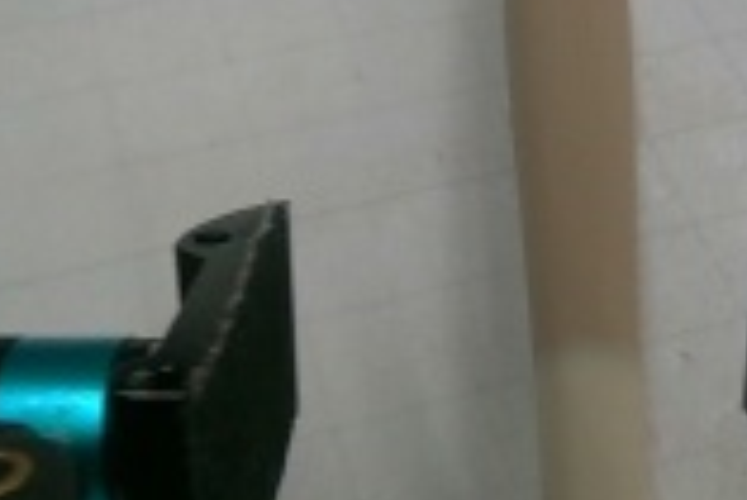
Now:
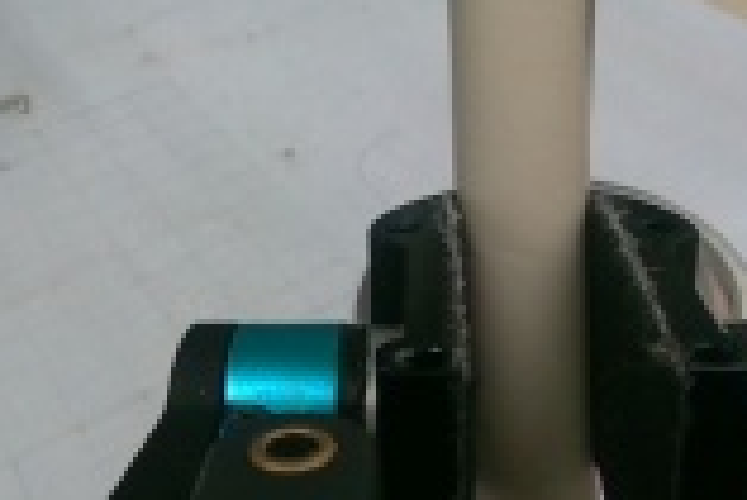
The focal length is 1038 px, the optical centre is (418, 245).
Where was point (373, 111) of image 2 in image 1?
out of view
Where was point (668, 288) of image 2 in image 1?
on the gripper
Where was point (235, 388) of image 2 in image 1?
on the gripper
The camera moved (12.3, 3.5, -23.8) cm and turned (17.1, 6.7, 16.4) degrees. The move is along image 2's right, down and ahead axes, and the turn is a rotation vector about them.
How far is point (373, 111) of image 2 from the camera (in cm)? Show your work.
In image 1: out of view, so can't triangulate
Estimated depth ≈ 49.4 cm
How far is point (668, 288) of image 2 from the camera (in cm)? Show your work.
In image 1: it moves with the camera, so can't triangulate
Estimated depth ≈ 8.7 cm
